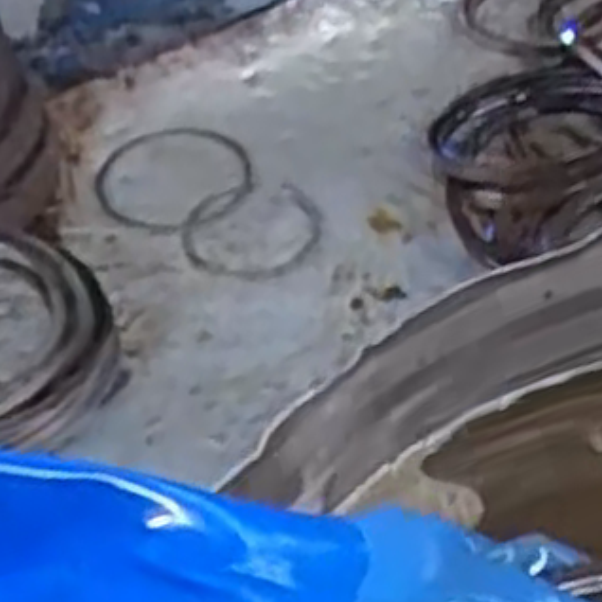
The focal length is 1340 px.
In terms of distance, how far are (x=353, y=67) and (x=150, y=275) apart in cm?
30.3

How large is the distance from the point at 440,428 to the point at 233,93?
2.147ft

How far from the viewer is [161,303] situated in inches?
40.53

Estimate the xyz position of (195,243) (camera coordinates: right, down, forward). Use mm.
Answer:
(-81, -45, 1064)

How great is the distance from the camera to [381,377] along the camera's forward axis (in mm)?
528

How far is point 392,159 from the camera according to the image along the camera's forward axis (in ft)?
3.73

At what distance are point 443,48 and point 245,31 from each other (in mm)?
181

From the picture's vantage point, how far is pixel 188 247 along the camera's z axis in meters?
1.06

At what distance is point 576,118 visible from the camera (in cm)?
110.9

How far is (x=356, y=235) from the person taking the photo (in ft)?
3.55

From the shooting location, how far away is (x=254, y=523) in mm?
346

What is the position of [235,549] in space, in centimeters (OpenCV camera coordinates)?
(-1.6, 6.2, 33.8)

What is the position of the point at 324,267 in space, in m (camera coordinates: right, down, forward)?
(0.019, -0.026, 1.062)

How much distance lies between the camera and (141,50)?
1.21 m

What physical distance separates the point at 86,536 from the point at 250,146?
824 mm

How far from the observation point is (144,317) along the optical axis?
3.335 ft

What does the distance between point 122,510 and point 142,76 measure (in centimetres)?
88.8

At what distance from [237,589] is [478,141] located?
2.679 ft
